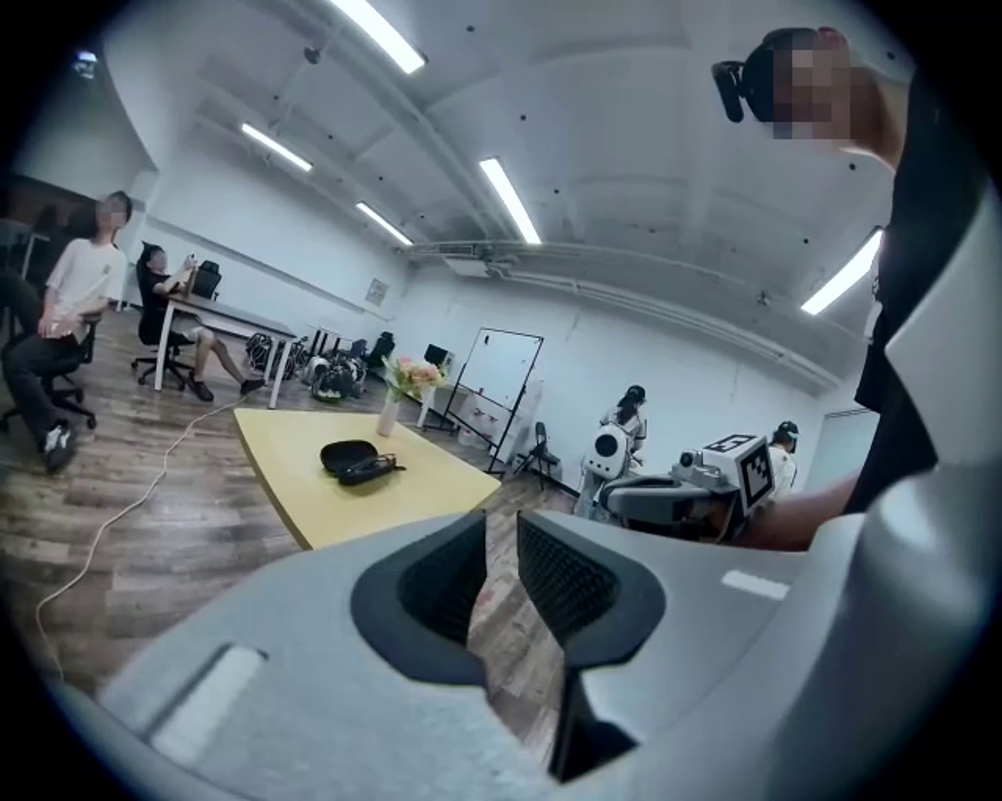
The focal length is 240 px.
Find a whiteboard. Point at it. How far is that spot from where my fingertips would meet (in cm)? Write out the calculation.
Where the fingertips would meet: at (516, 504), depth: about 11.0 cm
Whiteboard: at (503, 357), depth: about 302.9 cm
Forward = object depth - fingertip depth = 302.9 - 11.0 = 291.9 cm
Right of the fingertips: about 3.1 cm
Down from the fingertips: about -55.5 cm
Straight-line distance = sqrt(forward^2 + right^2 + down^2) = sqrt(291.9^2 + 3.1^2 + (-55.5)^2) = 297.1 cm
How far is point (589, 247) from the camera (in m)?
2.649
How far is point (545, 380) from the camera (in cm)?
368.3
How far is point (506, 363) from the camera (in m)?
2.939
